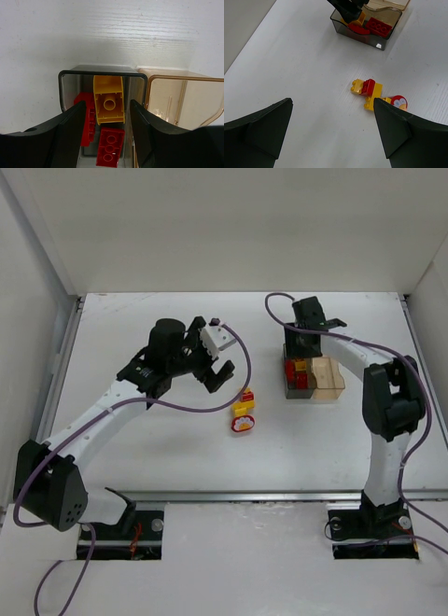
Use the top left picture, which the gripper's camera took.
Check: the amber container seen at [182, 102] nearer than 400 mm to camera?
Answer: yes
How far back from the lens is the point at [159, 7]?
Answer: 165 mm
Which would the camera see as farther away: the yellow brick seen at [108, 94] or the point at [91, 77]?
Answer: the point at [91, 77]
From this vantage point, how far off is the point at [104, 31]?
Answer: 171 mm
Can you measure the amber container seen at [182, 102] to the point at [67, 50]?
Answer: 176 mm
